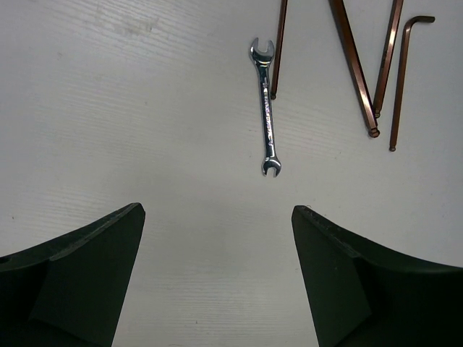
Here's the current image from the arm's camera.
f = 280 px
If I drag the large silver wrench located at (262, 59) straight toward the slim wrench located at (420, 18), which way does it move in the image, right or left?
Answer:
Right.
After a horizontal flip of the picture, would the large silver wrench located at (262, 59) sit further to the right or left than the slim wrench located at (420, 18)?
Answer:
Right.
